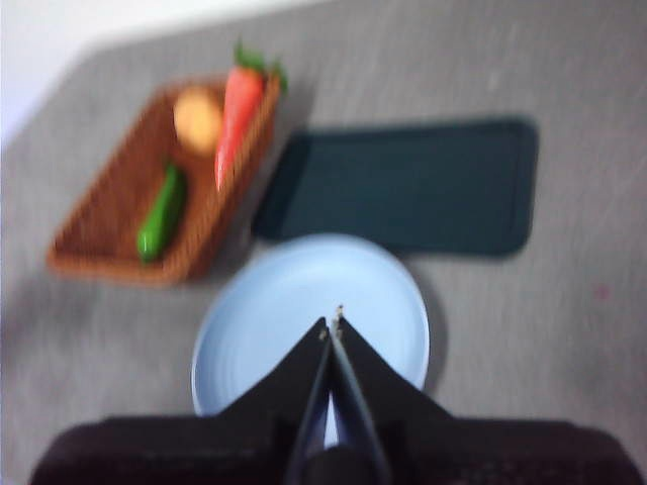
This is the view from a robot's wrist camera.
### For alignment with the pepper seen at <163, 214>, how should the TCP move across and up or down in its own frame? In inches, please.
To line the gripper up with the pepper seen at <163, 214> in its own frame, it should move 7 in to the left and 3 in down.

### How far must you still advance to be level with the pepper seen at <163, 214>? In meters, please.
0.36 m from the fingertips.

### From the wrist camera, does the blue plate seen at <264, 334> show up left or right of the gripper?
Left for the blue plate seen at <264, 334>.

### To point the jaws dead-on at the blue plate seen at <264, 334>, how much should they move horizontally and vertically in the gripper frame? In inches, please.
You'd move 2 in to the left and 6 in down.

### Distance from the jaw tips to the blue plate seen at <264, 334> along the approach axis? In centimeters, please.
25 cm ahead.

